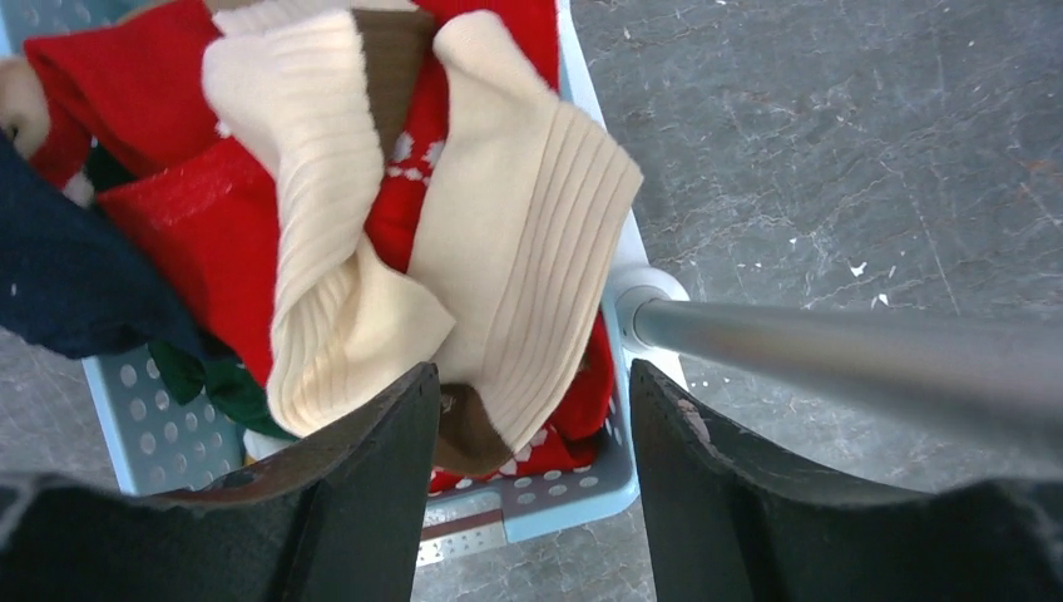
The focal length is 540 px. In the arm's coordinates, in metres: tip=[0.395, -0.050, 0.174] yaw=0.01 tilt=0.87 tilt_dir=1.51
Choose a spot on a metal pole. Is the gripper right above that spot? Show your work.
Metal pole: at (962, 375)
Where the gripper would land: (524, 353)
Offset right in the image ≈ 0.071 m
Offset up in the image ≈ 0.005 m (as if seen from straight overhead; perspective puts the point's pixel below the landing spot)
Image right, in the arm's axes = (cos(yaw), sin(yaw)) = (cos(0.01), sin(0.01)) = (1.000, 0.010)
Image up, in the arm's axes = (-sin(yaw), cos(yaw)) = (-0.010, 1.000)
Move = offset right * image right + offset up * image up = 0.071 * (1.000, 0.010) + 0.005 * (-0.010, 1.000) = (0.071, 0.006) m
Target = tip + move = (0.395, -0.050) + (0.071, 0.006) = (0.466, -0.044) m
Length of the move = sqrt(0.071^2 + 0.006^2) = 0.071 m
Lined up (within 0.02 m)? 0.071 >= 0.02, so no
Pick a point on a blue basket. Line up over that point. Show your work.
Blue basket: at (171, 442)
Where the gripper would land: (524, 353)
Offset right in the image ≈ -0.155 m
Offset up in the image ≈ -0.043 m
Image right, in the arm's axes = (cos(yaw), sin(yaw)) = (cos(0.01), sin(0.01)) = (1.000, 0.010)
Image up, in the arm's axes = (-sin(yaw), cos(yaw)) = (-0.010, 1.000)
Move = offset right * image right + offset up * image up = -0.155 * (1.000, 0.010) + (-0.043) * (-0.010, 1.000) = (-0.155, -0.045) m
Target = tip + move = (0.395, -0.050) + (-0.155, -0.045) = (0.240, -0.095) m
Length of the move = sqrt((-0.155)^2 + (-0.045)^2) = 0.161 m
Lined up before moving (within 0.02 m)? 0.161 >= 0.02, so no
